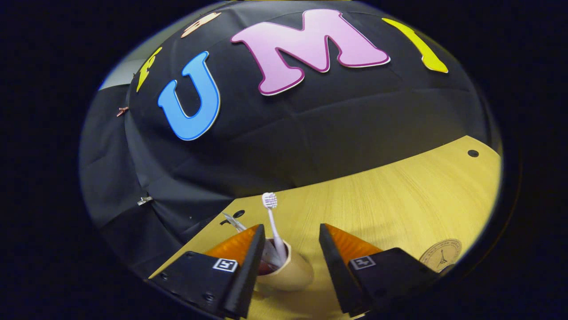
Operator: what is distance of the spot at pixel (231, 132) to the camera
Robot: 39cm.
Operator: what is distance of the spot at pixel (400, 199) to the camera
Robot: 22cm.
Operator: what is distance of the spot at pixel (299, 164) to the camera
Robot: 43cm.
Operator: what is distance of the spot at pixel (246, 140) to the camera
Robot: 40cm.
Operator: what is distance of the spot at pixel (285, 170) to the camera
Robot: 46cm.
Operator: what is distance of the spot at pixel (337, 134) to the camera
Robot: 35cm.
